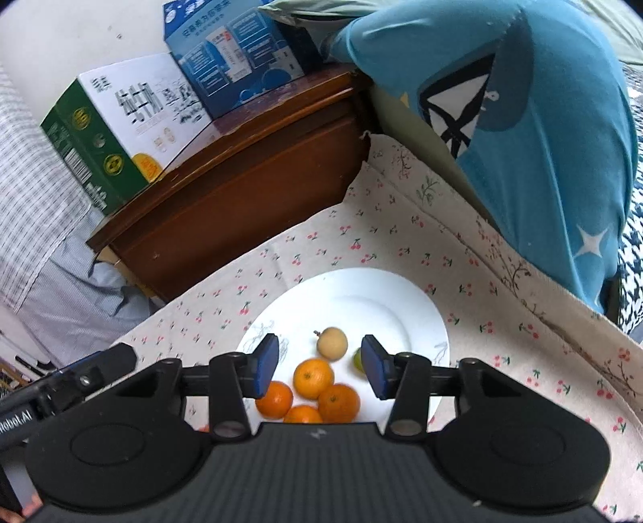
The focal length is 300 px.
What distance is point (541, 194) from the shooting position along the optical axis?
114 mm

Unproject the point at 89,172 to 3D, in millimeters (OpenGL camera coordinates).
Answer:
(-329, 140, -322)

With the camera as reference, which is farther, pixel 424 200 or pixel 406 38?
pixel 424 200

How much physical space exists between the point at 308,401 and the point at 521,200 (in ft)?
0.69

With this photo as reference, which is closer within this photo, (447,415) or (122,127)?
(447,415)

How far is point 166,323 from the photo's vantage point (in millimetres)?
411

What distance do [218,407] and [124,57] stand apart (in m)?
0.87

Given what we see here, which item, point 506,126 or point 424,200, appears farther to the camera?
point 424,200

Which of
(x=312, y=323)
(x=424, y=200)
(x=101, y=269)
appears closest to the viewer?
(x=424, y=200)

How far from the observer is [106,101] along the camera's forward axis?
28.0cm

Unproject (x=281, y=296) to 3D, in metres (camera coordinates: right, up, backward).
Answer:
(-0.040, -0.029, -0.325)

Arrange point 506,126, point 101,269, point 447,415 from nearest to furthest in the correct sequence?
point 506,126, point 447,415, point 101,269

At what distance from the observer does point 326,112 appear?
34.1 cm

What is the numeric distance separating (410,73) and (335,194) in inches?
9.56

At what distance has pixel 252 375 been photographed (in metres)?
0.09

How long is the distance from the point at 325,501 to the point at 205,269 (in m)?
0.48

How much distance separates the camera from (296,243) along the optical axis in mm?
397

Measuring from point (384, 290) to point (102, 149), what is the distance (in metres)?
0.40

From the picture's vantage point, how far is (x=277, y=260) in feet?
1.28

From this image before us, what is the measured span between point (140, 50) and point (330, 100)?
24.36 inches

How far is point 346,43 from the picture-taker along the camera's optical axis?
28.6 centimetres

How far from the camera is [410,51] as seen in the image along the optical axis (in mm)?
166

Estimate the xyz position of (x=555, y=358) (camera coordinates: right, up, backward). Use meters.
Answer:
(0.171, -0.064, -0.157)
